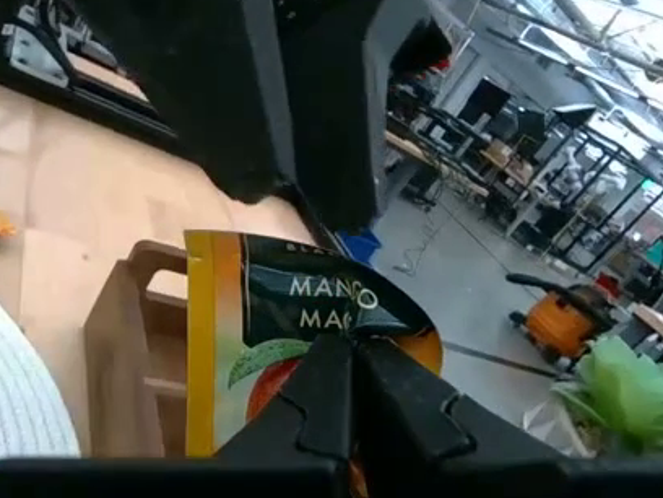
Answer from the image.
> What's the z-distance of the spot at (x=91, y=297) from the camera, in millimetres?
301 millimetres
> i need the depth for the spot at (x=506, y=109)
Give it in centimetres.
472.4 centimetres
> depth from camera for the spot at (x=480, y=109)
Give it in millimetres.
4752 millimetres
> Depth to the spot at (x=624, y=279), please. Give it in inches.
181.9 inches
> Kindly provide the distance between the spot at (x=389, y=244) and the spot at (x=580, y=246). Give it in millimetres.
2322 millimetres
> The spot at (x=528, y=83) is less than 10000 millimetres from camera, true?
yes
